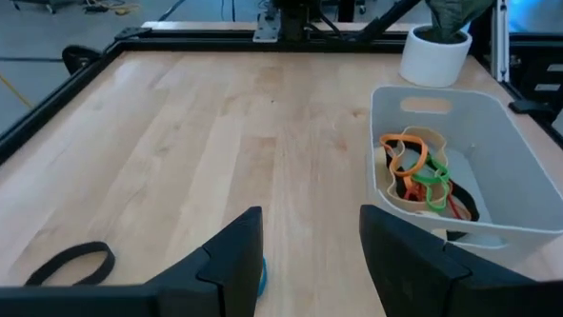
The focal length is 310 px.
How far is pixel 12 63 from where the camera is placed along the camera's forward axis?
2.46 m

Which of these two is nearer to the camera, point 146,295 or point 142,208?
point 146,295

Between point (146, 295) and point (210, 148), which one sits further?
point (210, 148)

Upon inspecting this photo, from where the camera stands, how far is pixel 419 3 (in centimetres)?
60.0

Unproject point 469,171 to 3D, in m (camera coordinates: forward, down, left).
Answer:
(0.361, 0.016, -0.221)

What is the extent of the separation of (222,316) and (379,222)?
0.170 ft

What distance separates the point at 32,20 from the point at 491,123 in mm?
4261

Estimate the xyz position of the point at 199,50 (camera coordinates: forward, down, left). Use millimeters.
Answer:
(632, -220, 168)

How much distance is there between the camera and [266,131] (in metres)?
0.43

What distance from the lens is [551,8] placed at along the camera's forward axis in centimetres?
312.1

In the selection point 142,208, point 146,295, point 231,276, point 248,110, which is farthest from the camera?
point 248,110

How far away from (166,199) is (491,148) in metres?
0.36

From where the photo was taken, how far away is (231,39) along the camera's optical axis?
2.095 ft

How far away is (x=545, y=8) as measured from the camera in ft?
10.33

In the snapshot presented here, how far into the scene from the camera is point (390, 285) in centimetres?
8.3

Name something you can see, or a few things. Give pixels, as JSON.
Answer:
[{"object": "black band", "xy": [69, 266]}]

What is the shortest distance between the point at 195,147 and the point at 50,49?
308.2 cm

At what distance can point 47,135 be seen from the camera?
427 mm
